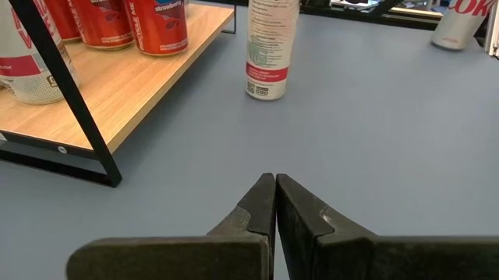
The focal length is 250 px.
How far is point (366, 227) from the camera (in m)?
0.214
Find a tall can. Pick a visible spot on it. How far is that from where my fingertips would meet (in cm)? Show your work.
Where the fingertips would meet: at (275, 186), depth ≈ 11.0 cm
Tall can: at (269, 47), depth ≈ 29.0 cm
Ahead = object depth - fingertip depth = 29.0 - 11.0 = 18.0 cm
Right of the fingertips ≈ 1.0 cm
Down from the fingertips ≈ -12.9 cm
Straight-line distance = √(ahead² + right² + down²) = √(18.0² + 1.0² + (-12.9)²) = 22.2 cm
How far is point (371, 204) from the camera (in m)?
0.231
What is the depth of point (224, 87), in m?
0.367
